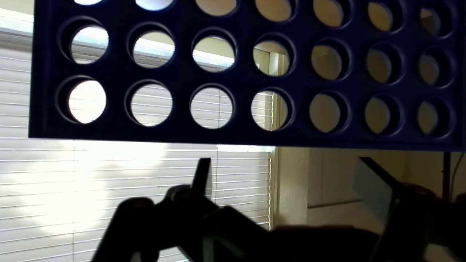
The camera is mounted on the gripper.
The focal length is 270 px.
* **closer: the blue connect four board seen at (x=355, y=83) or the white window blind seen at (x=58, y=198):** The blue connect four board.
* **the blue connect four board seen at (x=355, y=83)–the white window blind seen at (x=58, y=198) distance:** 23.1 inches.
